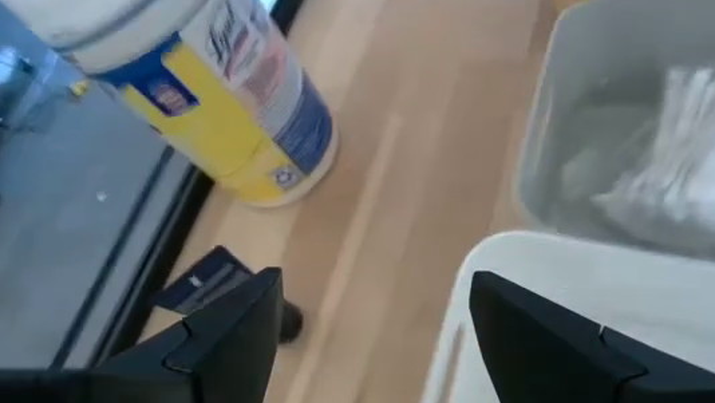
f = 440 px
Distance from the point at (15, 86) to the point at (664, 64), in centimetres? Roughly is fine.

about 351 centimeters

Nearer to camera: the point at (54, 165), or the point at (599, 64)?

the point at (599, 64)

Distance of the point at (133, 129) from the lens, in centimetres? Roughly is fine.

about 206 centimeters

